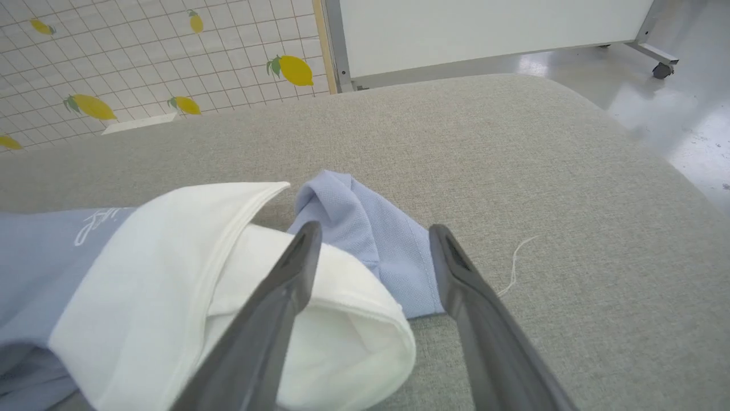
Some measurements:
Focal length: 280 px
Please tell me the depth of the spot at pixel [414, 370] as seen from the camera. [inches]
5.8 in, roughly.
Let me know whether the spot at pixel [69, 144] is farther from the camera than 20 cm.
Yes.
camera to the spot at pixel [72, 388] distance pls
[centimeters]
Maybe 14.3 cm.
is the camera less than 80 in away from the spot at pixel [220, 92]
Yes.
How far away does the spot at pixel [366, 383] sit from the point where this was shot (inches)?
Depth: 4.9 in.
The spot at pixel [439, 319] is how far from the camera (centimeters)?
It's about 16.5 cm away.
